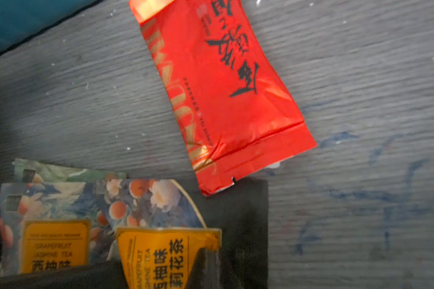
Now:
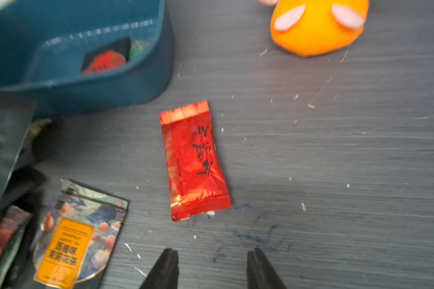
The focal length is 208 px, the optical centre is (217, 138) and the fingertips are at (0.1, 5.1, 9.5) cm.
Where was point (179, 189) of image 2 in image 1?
[202, 134]
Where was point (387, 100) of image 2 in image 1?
out of view
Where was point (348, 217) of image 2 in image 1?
out of view
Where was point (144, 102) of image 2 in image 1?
out of view
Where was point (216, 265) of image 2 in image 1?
[305, 258]
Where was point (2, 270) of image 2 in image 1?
out of view
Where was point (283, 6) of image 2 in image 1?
out of view
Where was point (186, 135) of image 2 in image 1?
[192, 27]
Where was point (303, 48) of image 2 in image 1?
out of view
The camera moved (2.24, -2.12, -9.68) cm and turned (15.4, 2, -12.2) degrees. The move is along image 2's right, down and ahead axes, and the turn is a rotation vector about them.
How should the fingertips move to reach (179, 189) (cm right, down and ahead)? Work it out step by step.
Match in image 1: (202, 134)
Lens distortion: small
Corrected for the turn = (202, 134) rotated by (-15.4, -2, 12.2) degrees = (189, 187)
Shift in x = 189 − 179 = 10 px
Pixels from centre = 189 − 217 = -28 px
Depth = (focal length × move right − pixels from centre × move ahead) / shift = (208 × 2.24 − (-28) × (-9.68)) / 10 = (465.92 − 271.04) / 10 = 194.88 / 10 = 19.5 cm
Right of the camera ≈ -3.5 cm
Down from the camera ≈ 4.4 cm
From the fingertips = (right, down, depth) − fingertips = (-3.5, 4.4, 19.5) − (0.1, 5.1, 9.5) = (-3.6, -0.7, 10.0) cm
Would the fingertips close on that exact spot? no
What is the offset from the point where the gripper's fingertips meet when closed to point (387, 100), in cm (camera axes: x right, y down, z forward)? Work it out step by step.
Match in image 1: out of view, so can't triangulate
Estimated depth ≈ 20.3 cm
Right of the camera ≈ 16.6 cm
Down from the camera ≈ -3.5 cm
From the fingertips = (right, down, depth) − fingertips = (16.6, -3.5, 20.3) − (0.1, 5.1, 9.5) = (16.5, -8.6, 10.8) cm
Would the fingertips close on that exact spot? no
